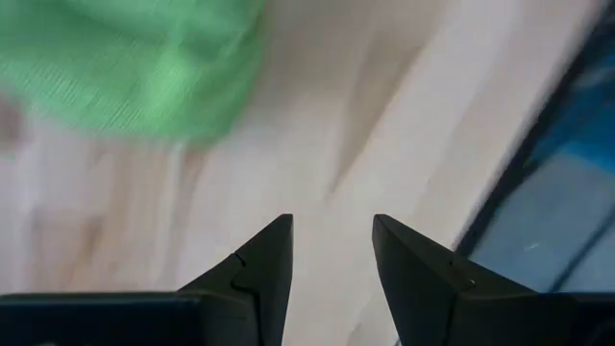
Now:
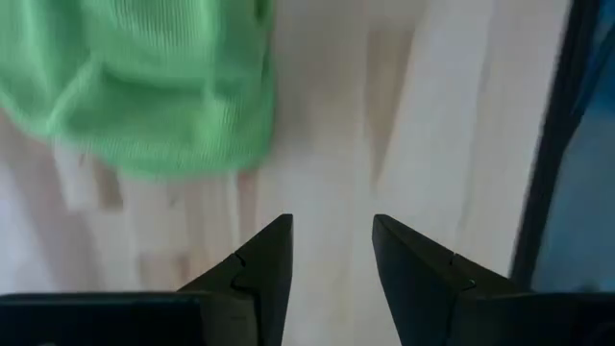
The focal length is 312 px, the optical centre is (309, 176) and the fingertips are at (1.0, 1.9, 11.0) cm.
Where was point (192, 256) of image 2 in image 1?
[108, 223]
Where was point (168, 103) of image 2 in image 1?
[116, 44]
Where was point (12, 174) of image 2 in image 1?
out of view
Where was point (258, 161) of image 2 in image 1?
[212, 140]
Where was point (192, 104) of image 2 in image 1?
[147, 51]
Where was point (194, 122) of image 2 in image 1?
[144, 75]
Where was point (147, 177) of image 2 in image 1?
[67, 123]
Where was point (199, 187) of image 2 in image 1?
[134, 151]
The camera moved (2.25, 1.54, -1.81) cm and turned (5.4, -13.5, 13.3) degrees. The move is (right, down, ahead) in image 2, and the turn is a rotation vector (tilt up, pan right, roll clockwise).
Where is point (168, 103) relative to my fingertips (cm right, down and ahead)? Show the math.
Same point in image 1: (116, 44)
Lens distortion: small
With the camera's turn undone = (116, 44) rotated by (-5.4, 13.5, -13.3) degrees = (192, 123)
Parallax in x = 192 - 168 = 24 px
Pixels from centre = 192 - 309 = -117 px
Depth = (focal length * move right - pixels from centre * move ahead) / parallax = (312 * 2.25 - (-117) * (-1.81)) / 24 = (702 - 211.77) / 24 = 490.23 / 24 = 20.4 cm
Right of the camera = (x - centre x) * depth / focal length = (168 - 309) * 20.4 / 312 = -9.2 cm
Down from the camera = (y - centre y) * depth / focal length = (103 - 176) * 20.4 / 312 = -4.8 cm
Offset = (right, down, depth) - fingertips = (-9.2, -4.8, 20.4) - (1.0, 1.9, 11.0) = (-10.2, -6.7, 9.4) cm
Between the fingers? no
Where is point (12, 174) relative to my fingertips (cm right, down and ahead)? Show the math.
Same point in image 1: out of view, so can't triangulate
Depth ≈ 23.6 cm
Right of the camera ≈ -22.8 cm
Down from the camera ≈ -0.1 cm
Offset = (right, down, depth) - fingertips = (-22.8, -0.1, 23.6) - (1.0, 1.9, 11.0) = (-23.8, -2.0, 12.6) cm
Between the fingers? no
